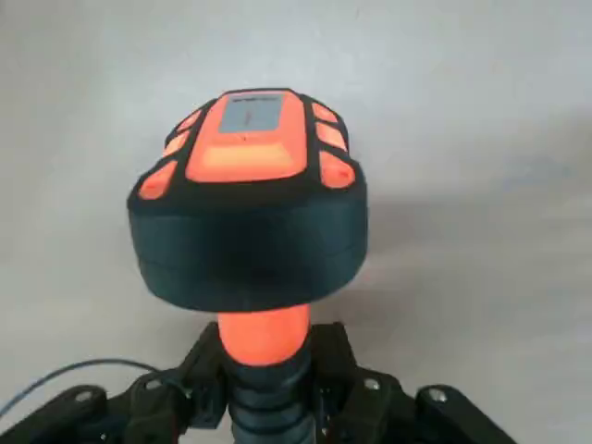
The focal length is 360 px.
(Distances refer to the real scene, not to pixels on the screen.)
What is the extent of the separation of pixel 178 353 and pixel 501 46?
0.819 feet

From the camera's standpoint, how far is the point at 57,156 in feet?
0.642

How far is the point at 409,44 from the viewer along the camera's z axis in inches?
7.17

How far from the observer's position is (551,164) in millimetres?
193

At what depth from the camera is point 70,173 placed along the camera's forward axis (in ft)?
0.648

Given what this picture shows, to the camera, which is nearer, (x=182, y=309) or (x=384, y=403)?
(x=384, y=403)

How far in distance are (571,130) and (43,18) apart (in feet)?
0.925

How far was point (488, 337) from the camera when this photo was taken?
0.704 ft

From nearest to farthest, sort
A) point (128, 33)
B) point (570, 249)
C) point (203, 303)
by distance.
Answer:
point (203, 303), point (128, 33), point (570, 249)

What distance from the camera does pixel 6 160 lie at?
0.645 feet

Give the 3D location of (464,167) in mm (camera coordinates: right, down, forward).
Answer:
(90, -32, 194)

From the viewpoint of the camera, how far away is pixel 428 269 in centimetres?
20.6

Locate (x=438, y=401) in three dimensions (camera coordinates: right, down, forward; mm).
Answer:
(37, 47, 94)

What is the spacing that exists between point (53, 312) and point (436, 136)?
0.245 metres

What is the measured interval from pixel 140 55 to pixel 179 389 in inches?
6.51

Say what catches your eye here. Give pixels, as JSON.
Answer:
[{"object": "barcode scanner", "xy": [249, 223]}]

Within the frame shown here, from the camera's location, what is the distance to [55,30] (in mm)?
183

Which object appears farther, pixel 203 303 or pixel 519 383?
pixel 519 383
